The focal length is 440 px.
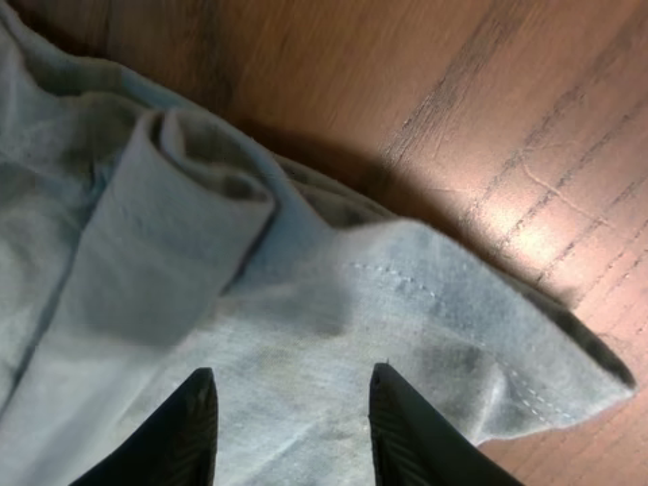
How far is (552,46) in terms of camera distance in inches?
3.55

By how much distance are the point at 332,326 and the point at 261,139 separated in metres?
0.05

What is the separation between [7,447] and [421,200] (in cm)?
14.9

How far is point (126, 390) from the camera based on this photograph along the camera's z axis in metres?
0.12

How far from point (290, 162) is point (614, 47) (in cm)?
6.9

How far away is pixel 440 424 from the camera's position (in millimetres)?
69

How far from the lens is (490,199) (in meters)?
0.10

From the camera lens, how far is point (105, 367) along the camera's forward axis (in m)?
0.12

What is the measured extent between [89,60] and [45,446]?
120 millimetres

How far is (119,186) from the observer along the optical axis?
8.7 cm

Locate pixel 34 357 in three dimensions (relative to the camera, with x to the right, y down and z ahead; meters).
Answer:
(-0.081, 0.032, 0.115)

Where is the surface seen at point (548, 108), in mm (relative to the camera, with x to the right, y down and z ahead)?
(47, -28, 96)

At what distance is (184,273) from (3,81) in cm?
5.5

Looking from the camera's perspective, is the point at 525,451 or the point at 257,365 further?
the point at 525,451

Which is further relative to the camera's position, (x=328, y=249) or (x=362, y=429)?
(x=362, y=429)

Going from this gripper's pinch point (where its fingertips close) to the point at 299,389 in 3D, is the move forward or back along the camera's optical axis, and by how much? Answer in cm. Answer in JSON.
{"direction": "forward", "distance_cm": 2.9}

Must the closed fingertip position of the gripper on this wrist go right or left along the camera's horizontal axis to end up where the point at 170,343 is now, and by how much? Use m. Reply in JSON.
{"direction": "left", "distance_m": 0.033}

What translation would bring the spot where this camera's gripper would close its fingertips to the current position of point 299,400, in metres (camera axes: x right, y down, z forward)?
(0.000, 0.011, 0.031)

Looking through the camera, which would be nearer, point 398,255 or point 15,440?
point 398,255

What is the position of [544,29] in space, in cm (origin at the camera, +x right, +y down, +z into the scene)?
(4.3, -4.2, 8.9)

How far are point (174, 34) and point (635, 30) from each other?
9.1cm

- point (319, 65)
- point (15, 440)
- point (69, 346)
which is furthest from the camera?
point (15, 440)

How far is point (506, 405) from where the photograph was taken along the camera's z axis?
0.12 m

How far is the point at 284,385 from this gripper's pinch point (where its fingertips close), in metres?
0.03

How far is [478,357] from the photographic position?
0.366 feet

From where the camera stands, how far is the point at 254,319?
11.1 centimetres

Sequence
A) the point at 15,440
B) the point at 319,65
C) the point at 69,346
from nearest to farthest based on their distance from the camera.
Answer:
the point at 319,65 < the point at 69,346 < the point at 15,440
